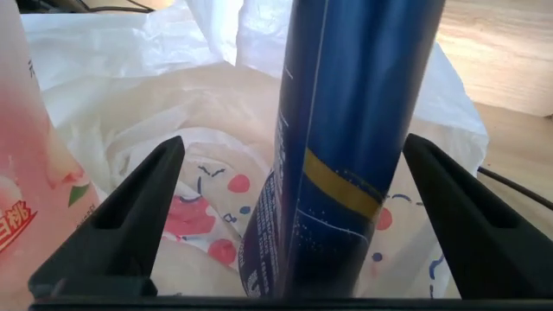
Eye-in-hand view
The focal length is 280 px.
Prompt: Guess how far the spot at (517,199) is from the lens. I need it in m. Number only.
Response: 0.21

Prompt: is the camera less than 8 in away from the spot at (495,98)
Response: No.

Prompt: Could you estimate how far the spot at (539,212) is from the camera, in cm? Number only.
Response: 20

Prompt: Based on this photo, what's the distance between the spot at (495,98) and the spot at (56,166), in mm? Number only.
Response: 428

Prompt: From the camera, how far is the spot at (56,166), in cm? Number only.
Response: 12

